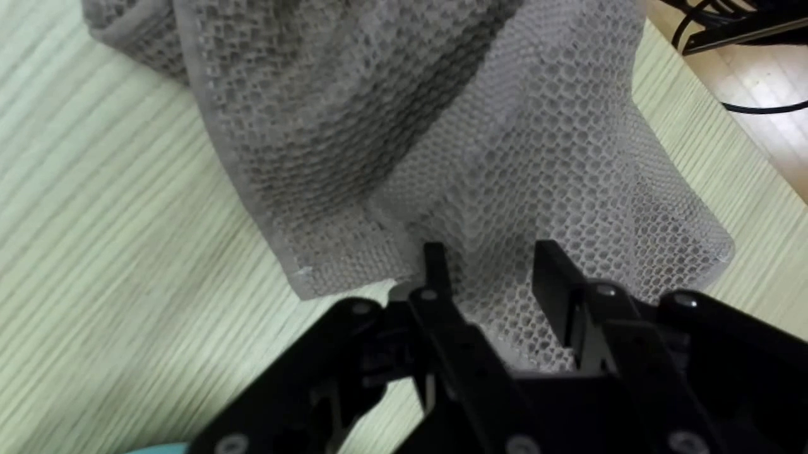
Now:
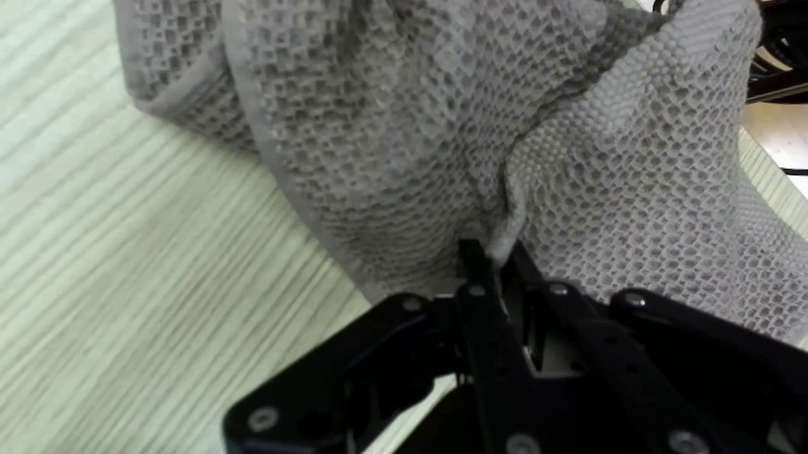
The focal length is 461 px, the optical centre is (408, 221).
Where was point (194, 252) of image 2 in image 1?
[229, 208]
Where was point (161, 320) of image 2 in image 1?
[206, 265]
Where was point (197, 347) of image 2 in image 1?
[237, 285]
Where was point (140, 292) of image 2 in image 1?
[187, 243]
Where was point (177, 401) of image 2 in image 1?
[224, 329]
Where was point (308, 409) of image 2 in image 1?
on the gripper
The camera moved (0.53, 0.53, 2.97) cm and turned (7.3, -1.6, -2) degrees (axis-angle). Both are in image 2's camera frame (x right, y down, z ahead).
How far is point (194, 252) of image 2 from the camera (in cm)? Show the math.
In image 1: (229, 208)
Lens distortion: small
Corrected for the turn = (229, 208) rotated by (-7.3, 1.6, 2) degrees = (243, 261)
Disparity in x = 243 - 194 = 49 px
Pixels from centre = 243 - 408 = -165 px
Depth = (focal length * move right - pixels from centre * move ahead) / disparity = (461 * 0.53 - (-165) * 2.97) / 49 = (244.33 - (-490.05)) / 49 = 734.38 / 49 = 15.0 cm
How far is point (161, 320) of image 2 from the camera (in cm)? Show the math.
In image 1: (206, 265)
Lens distortion: small
Corrected for the turn = (206, 265) rotated by (-7.3, 1.6, 2) degrees = (215, 317)
Disparity in x = 215 - 161 = 54 px
Pixels from centre = 215 - 408 = -193 px
Depth = (focal length * move right - pixels from centre * move ahead) / disparity = (461 * 0.53 - (-193) * 2.97) / 54 = (244.33 - (-573.21)) / 54 = 817.54 / 54 = 15.1 cm
